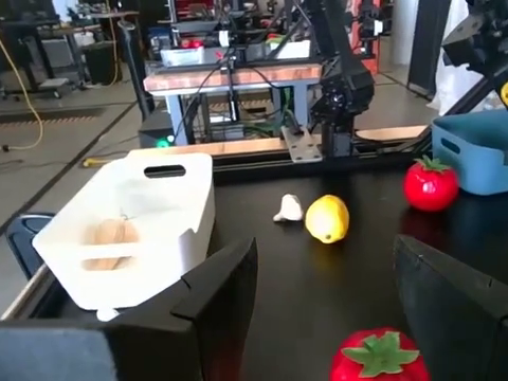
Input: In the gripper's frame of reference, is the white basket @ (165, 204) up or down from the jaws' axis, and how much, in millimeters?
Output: 124 millimeters down
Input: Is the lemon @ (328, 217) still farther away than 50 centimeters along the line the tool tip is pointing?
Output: no
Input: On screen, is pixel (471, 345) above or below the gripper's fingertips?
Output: below
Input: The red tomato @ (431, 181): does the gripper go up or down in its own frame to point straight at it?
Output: down
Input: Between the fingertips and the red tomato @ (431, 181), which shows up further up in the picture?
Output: the red tomato @ (431, 181)
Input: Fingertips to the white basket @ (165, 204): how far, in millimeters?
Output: approx. 420 millimeters
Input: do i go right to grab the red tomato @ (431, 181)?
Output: yes
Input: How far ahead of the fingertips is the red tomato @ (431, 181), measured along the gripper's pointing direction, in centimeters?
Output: approx. 31.8 centimeters
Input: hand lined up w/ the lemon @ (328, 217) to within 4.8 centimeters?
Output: no
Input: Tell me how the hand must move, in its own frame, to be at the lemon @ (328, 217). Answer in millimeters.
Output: 23 millimeters right; 106 millimeters down; 267 millimeters forward
